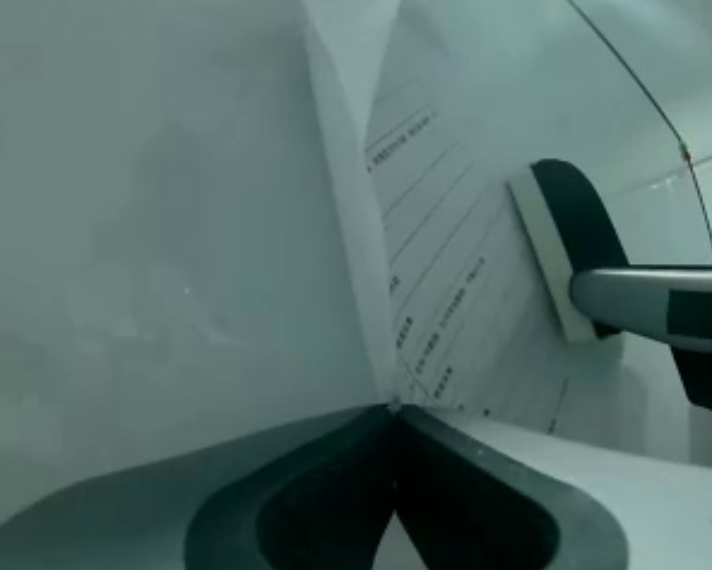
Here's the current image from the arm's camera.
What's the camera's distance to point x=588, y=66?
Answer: 0.390 meters
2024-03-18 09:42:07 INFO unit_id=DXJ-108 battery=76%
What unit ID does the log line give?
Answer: The log line gives the unit ID as DXJ-108.
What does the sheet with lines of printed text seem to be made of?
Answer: Paper
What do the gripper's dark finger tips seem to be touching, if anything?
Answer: The tips appear to be pinching or touching the lower end of a pale, folded edge of a sheet.
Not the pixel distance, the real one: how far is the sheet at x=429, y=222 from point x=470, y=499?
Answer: 0.121 meters
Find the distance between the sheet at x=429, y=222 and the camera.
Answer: 0.168 meters
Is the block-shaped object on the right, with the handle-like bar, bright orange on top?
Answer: No, its top part is dark, nearly black, with a pale layer beneath it.
